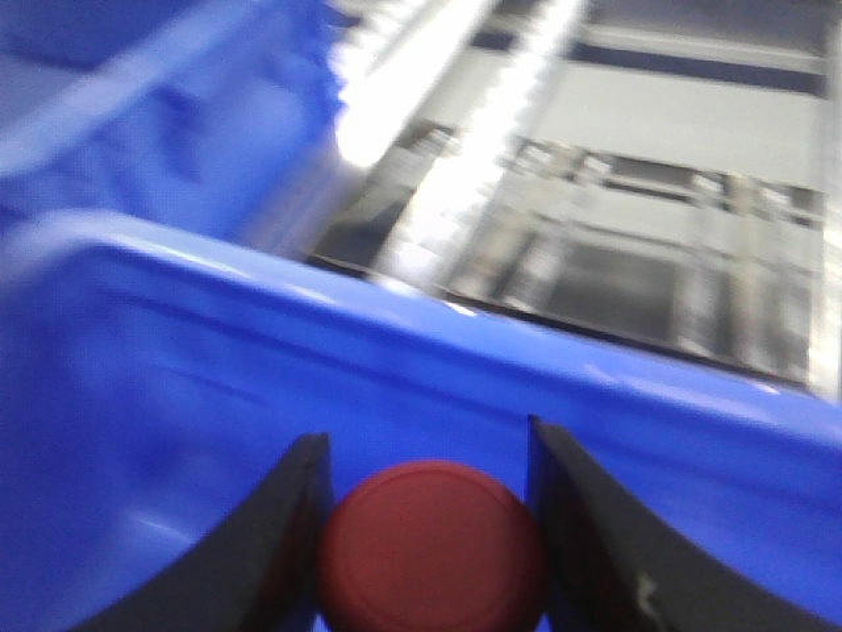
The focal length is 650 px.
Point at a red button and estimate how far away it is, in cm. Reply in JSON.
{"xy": [430, 547], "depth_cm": 9.2}
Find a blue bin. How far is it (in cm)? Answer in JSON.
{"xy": [167, 356], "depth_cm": 28.5}
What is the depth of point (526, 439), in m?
0.225
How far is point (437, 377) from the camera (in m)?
0.218
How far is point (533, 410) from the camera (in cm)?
21.1
